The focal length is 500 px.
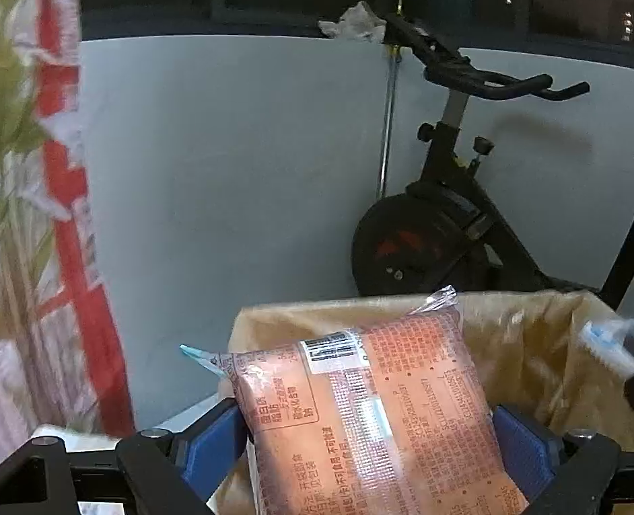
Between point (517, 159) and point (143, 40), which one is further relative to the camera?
point (517, 159)

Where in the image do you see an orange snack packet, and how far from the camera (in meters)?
[371, 431], 0.134 meters

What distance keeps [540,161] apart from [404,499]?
1450 mm

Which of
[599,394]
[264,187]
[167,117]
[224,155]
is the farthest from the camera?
[264,187]

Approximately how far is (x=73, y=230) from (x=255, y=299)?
2.571ft

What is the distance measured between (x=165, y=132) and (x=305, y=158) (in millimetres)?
477

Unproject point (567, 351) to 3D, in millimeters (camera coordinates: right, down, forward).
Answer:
(211, 78, 385)

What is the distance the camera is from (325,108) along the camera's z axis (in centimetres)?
147.1

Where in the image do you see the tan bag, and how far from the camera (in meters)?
(540,351), 0.395 meters

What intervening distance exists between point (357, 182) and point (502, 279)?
589mm

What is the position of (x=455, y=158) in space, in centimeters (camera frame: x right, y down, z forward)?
(36.7, -26.9, 129.7)

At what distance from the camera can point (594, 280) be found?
1323 millimetres

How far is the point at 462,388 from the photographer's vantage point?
143mm

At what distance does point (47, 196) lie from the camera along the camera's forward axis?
0.61m

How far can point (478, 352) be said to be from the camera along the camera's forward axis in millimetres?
384

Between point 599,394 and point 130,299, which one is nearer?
point 599,394

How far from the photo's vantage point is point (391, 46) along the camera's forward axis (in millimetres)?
1615

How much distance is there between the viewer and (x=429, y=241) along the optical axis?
54.44 inches

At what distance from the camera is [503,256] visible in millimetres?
1264

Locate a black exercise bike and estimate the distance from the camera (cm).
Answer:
[487,220], 126.6 cm
